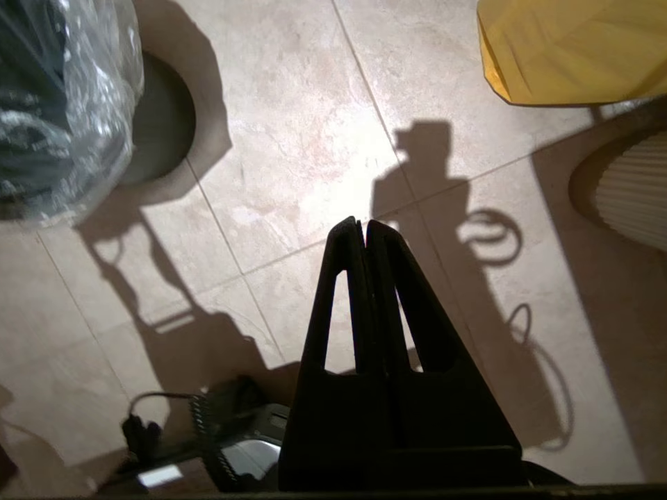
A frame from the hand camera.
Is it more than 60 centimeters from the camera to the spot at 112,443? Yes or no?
Yes
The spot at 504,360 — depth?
The depth at the spot at 504,360 is 72.3 centimeters.
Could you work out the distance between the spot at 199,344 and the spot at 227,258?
The segment joining the spot at 199,344 and the spot at 227,258 has a length of 16.5 centimeters.
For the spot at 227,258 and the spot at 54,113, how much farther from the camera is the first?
Depth-wise, the spot at 227,258 exceeds the spot at 54,113 by 30.2 centimeters.
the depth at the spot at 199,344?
Relative to the camera, the spot at 199,344 sits at a depth of 77.8 centimeters.
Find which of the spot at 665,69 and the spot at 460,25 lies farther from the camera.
Between the spot at 665,69 and the spot at 460,25, the more distant from the lens is the spot at 460,25.
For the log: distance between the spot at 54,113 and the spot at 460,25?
Measured point to point, the spot at 54,113 and the spot at 460,25 are 52.0 centimeters apart.
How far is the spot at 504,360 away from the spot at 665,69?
The Euclidean distance from the spot at 504,360 to the spot at 665,69 measures 46.8 centimeters.
